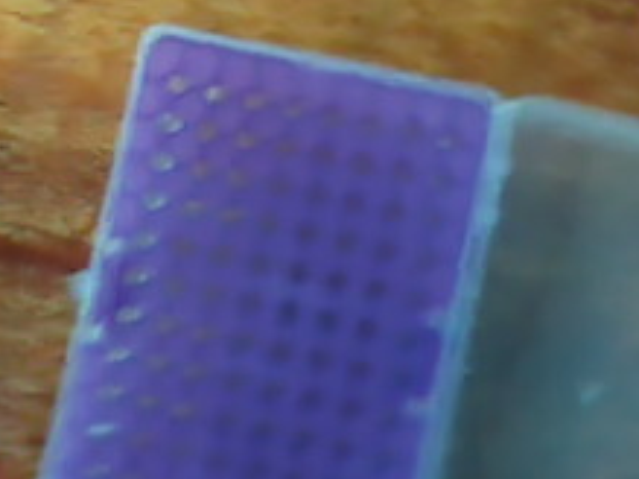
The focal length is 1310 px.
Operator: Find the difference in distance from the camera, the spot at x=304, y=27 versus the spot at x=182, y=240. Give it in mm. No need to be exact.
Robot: Estimated 49 mm.
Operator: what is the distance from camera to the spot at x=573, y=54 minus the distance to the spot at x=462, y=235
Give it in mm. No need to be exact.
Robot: 51 mm farther.
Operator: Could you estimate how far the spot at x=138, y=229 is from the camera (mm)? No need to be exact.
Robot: Somewhere near 294 mm.
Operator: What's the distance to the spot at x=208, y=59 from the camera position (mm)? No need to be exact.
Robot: 297 mm or so.
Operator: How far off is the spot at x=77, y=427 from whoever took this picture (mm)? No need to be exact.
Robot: Depth: 293 mm.
